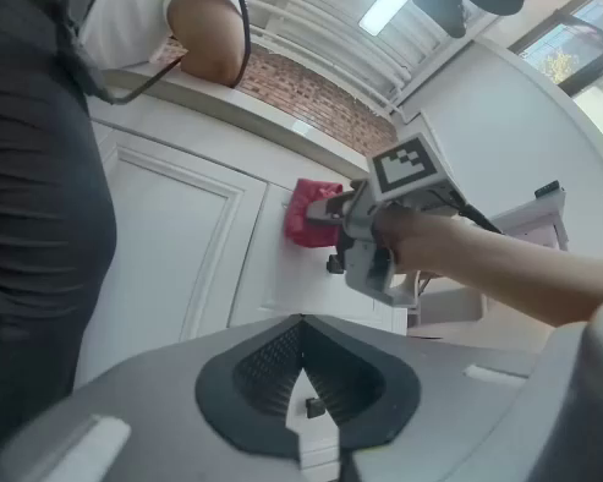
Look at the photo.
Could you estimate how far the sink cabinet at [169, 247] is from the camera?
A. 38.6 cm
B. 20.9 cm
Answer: B
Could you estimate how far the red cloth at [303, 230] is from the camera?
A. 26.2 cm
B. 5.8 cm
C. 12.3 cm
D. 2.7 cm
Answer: A
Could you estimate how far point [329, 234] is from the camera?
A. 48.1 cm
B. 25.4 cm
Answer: B
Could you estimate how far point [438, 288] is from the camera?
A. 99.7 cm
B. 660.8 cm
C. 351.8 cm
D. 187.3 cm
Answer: A
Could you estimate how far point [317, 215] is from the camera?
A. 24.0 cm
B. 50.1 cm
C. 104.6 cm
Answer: A
